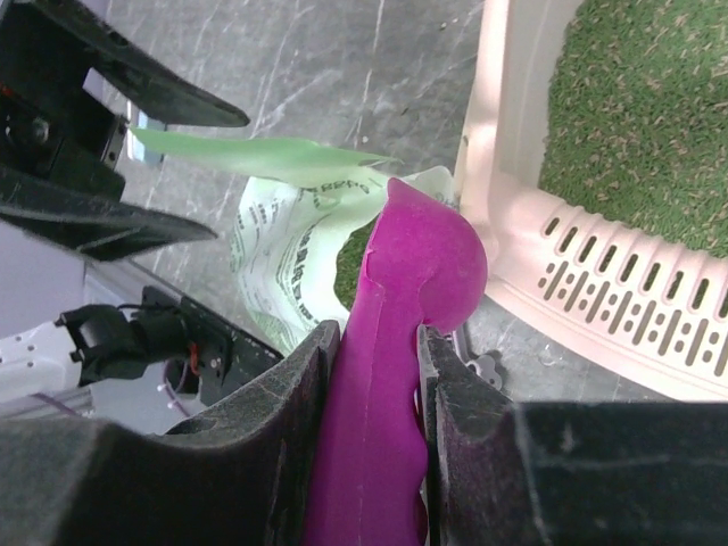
Q: Which is closer to where the photo was taken from, the spot at pixel 36,365 or the spot at pixel 528,385?
A: spot at pixel 528,385
Q: How far off is the spot at pixel 469,516 from whoever took this picture (centimeters)? Number only.
A: 5.8
Q: Range to the spot at pixel 58,81 (centimeters)? Number only.
A: 28.0
Q: Need to know if the spot at pixel 551,243 is further from the camera than the spot at pixel 441,224.
A: Yes
